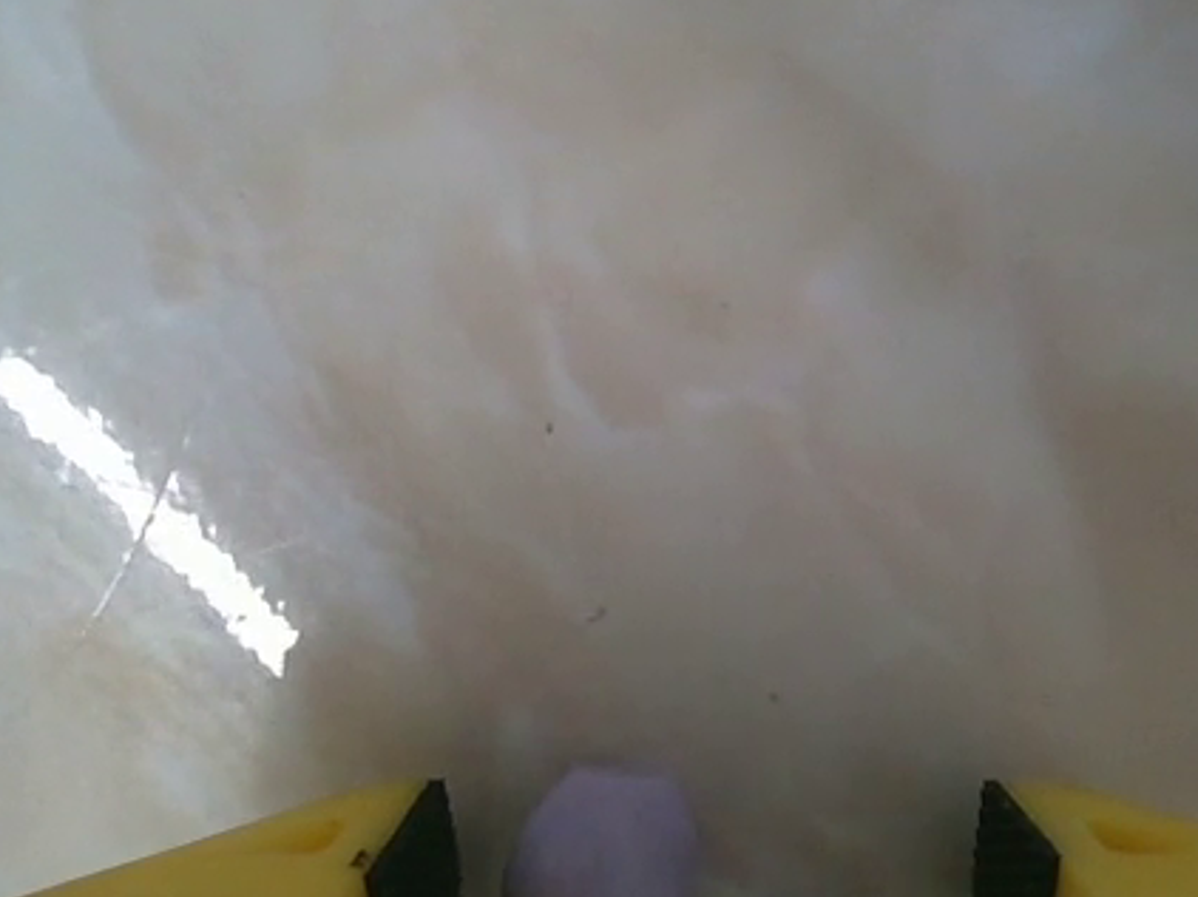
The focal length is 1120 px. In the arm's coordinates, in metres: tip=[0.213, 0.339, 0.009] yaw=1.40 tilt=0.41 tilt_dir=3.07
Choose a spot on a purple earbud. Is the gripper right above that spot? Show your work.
Purple earbud: pixel (608, 850)
Going straight down, the gripper lands at: (720, 834)
Error right in the picture ≈ -0.008 m
Error up in the picture ≈ 0.001 m
Picture right, in the arm's axes = (cos(yaw), sin(yaw)) = (cos(1.40), sin(1.40)) = (0.170, 0.985)
Picture up, in the arm's axes = (-sin(yaw), cos(yaw)) = (-0.985, 0.170)
Move = error right × picture right + error up × picture up = -0.008 × (0.170, 0.985) + 0.001 × (-0.985, 0.170) = (-0.002, -0.008) m
Goal = tip + move = (0.213, 0.339) + (-0.002, -0.008) = (0.211, 0.331) m
Length of the move = √((-0.002)² + (-0.008)²) = 0.008 m
Lined up (within 0.02 m)? 0.008 < 0.02, so yes
